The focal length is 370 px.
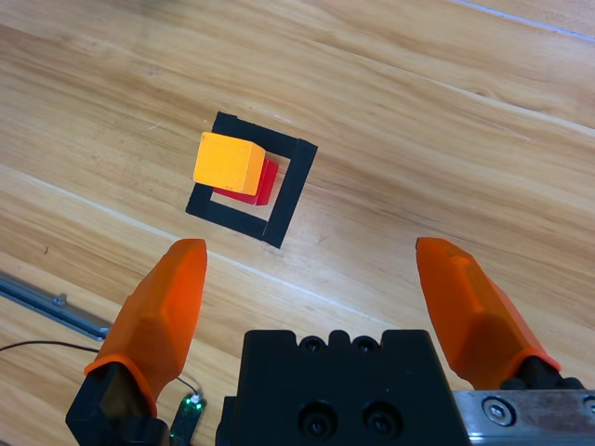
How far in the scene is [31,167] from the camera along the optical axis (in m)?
0.385

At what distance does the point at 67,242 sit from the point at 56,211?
35 mm

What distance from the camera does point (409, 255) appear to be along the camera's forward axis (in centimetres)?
33.1

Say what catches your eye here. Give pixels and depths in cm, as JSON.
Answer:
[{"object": "small lit circuit board", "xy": [188, 411], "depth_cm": 36.5}, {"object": "metal rail", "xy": [46, 308], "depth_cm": 37.9}]

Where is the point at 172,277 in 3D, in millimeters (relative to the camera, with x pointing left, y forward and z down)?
(38, 109, 14)

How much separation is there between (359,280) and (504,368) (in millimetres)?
247

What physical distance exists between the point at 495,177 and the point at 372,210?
0.356 feet

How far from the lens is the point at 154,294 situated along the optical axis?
10.2cm

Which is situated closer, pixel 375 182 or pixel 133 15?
pixel 375 182

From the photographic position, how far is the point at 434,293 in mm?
126

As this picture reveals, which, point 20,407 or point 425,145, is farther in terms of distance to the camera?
point 20,407

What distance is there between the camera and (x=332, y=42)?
327mm

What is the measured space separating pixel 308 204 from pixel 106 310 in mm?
243

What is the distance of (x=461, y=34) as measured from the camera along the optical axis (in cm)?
30.9

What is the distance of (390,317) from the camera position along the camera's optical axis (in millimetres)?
337

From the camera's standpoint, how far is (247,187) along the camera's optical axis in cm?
27.4

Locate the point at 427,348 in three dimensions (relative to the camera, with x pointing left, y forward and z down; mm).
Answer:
(-28, 78, 25)
